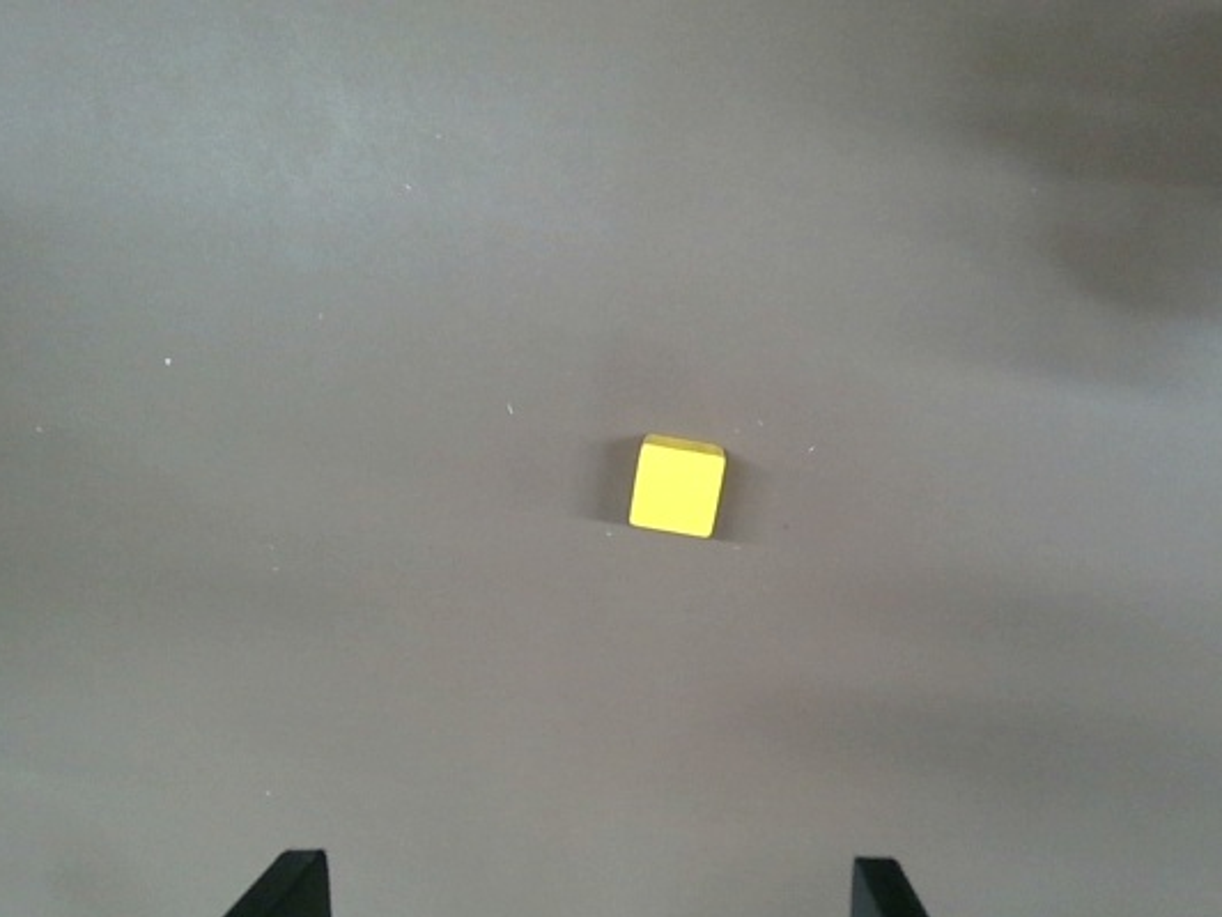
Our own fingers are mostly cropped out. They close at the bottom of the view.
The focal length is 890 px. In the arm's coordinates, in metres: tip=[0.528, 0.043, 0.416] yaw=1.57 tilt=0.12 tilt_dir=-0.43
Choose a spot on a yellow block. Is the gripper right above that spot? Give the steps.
Yellow block: pixel (681, 472)
Where the gripper would land: (664, 516)
Offset right in the image ≈ 0.010 m
Offset up in the image ≈ 0.026 m
Image right, in the arm's axes = (cos(yaw), sin(yaw)) = (cos(1.57), sin(1.57)) = (0.001, 1.000)
Image up, in the arm's axes = (-sin(yaw), cos(yaw)) = (-1.000, 0.001)
Move = offset right · image right + offset up · image up = 0.010 · (0.001, 1.000) + 0.026 · (-1.000, 0.001) = (-0.026, 0.010) m
Target = tip + move = (0.528, 0.043) + (-0.026, 0.010) = (0.502, 0.053) m
Distance to move = √((-0.026)² + 0.010²) = 0.028 m
Lined up (within 0.02 m)? 0.028 ≥ 0.02, so no
